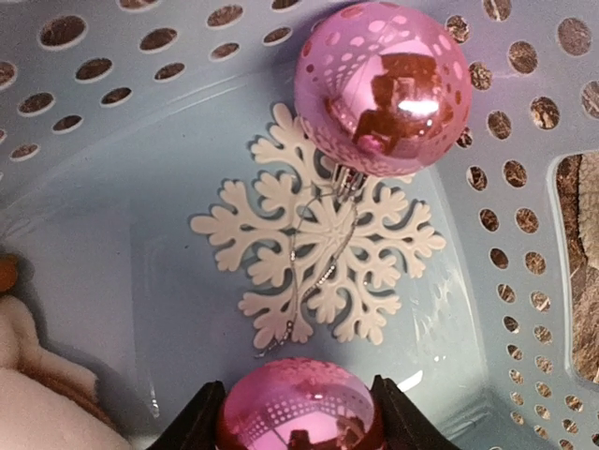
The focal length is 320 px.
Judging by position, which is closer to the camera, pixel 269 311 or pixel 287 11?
pixel 287 11

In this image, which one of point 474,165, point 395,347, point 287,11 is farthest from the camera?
point 395,347

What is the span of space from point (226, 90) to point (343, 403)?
0.09 m

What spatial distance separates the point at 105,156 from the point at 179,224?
0.03 m

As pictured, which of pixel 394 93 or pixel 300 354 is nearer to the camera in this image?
pixel 394 93

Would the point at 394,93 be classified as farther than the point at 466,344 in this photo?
No

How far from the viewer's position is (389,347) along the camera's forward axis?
0.11m

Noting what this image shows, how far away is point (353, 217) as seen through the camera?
0.10 m

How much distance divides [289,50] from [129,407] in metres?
0.13

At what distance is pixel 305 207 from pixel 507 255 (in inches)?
2.76

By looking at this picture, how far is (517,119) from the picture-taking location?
0.222 ft

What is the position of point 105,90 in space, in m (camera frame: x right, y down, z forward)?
(-0.043, -0.031, 0.061)

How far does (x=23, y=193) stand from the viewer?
0.08 metres

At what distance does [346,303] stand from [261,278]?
30 mm

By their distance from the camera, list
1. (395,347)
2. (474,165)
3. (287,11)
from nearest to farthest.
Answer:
1. (287,11)
2. (474,165)
3. (395,347)

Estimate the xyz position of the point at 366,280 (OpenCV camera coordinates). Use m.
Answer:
(0.026, 0.019, 0.106)

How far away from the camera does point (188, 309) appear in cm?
9.5

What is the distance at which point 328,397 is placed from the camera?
67 millimetres

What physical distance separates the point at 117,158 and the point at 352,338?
0.10 metres

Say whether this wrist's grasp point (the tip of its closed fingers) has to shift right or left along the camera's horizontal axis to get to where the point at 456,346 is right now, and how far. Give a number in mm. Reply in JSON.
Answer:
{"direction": "right", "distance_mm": 68}

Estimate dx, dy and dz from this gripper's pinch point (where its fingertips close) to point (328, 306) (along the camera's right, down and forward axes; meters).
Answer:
(0.010, -0.028, 0.012)

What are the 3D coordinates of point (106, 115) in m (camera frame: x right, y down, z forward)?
(-0.049, -0.029, 0.072)

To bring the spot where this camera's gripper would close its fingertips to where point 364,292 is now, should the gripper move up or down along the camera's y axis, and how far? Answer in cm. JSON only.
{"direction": "up", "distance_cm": 3.2}

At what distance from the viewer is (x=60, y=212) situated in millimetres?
84

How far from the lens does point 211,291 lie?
0.10 m

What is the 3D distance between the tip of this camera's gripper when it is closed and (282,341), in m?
0.02

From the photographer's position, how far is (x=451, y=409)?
0.12 metres
